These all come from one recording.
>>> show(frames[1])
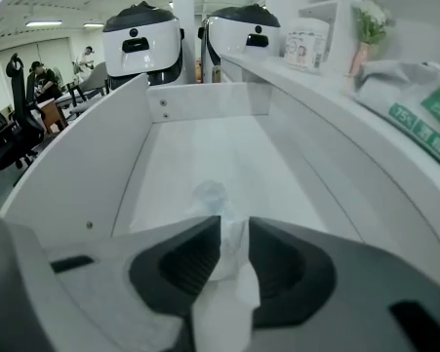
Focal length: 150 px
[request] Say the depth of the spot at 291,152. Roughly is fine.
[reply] 0.24 m.
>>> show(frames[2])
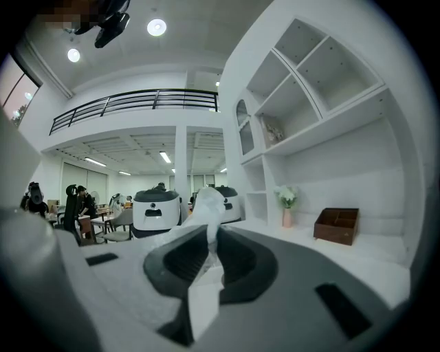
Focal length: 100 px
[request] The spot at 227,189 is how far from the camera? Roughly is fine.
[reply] 1.26 m.
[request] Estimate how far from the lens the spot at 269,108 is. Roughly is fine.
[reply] 0.61 m.
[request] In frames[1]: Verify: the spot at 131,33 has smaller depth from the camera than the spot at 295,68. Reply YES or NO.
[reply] NO.
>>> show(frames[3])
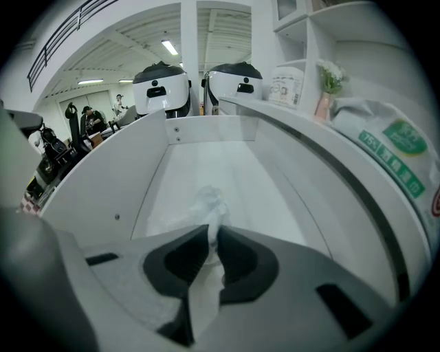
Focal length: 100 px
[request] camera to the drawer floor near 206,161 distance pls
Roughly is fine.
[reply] 0.25 m.
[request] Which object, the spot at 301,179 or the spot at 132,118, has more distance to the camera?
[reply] The spot at 132,118.
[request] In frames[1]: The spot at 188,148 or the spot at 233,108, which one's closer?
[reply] The spot at 188,148.
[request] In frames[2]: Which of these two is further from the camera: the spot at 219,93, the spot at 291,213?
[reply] The spot at 219,93.
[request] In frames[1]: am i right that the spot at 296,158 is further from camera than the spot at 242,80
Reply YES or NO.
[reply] NO.
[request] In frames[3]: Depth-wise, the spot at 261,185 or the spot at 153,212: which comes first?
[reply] The spot at 153,212.
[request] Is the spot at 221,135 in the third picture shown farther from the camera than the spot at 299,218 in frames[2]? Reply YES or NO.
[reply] NO.
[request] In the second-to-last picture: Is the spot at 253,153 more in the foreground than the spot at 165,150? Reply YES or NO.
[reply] YES.
